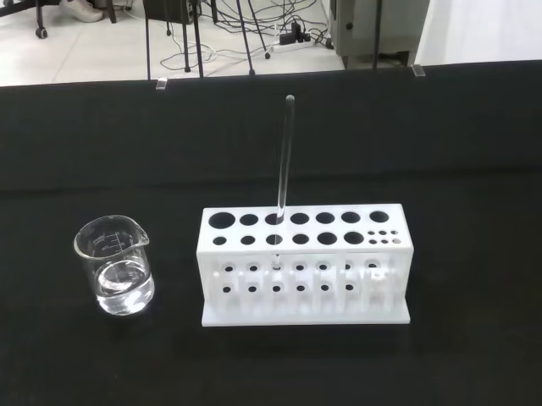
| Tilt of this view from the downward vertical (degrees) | 49 deg |
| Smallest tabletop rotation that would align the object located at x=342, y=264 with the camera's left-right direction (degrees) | 1 deg |
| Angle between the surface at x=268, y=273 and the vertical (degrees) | 3 deg |
